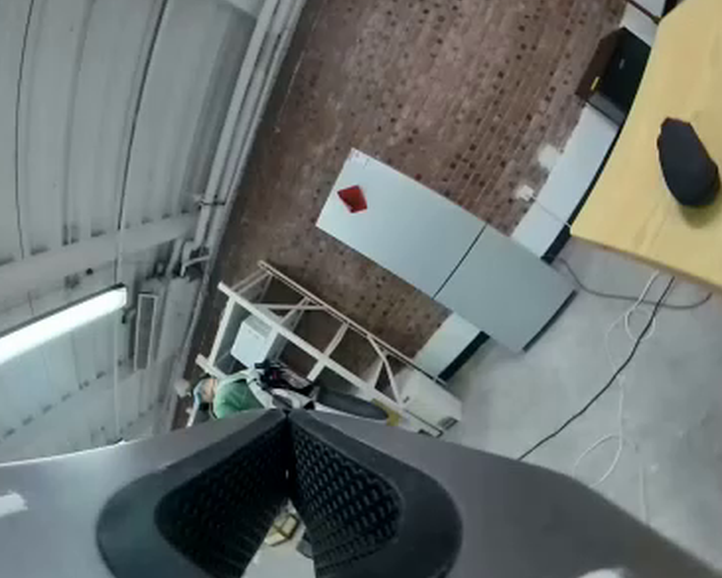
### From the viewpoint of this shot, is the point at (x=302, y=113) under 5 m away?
yes

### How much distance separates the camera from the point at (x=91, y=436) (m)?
2.745 m

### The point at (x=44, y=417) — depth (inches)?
71.0 in

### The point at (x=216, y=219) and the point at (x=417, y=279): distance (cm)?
179.0 cm

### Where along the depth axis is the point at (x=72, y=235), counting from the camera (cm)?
140.8 cm

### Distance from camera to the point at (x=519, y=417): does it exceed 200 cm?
no

